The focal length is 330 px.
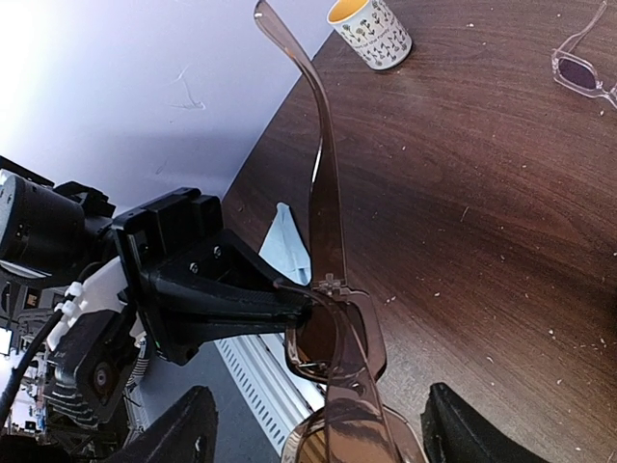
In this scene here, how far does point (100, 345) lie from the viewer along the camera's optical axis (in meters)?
0.117

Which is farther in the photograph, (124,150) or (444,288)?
(124,150)

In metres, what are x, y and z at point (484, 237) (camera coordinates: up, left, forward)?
(-0.009, -0.170, 0.295)

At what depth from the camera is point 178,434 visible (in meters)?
0.068

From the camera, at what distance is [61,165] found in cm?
51.9

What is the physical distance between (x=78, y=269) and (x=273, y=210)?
0.382 meters

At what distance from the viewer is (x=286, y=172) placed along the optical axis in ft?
1.853

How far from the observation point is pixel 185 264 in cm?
16.5

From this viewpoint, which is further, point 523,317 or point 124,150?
point 124,150

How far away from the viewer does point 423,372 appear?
0.288 meters

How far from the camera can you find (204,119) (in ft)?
2.158

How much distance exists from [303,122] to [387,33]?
23.3 cm

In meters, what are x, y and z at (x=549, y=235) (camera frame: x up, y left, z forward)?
(-0.006, -0.219, 0.248)

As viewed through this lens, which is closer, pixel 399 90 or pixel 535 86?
pixel 535 86

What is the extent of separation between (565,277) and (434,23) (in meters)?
0.443

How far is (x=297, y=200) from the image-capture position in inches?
20.36

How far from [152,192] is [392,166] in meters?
0.518

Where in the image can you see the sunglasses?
(337, 338)
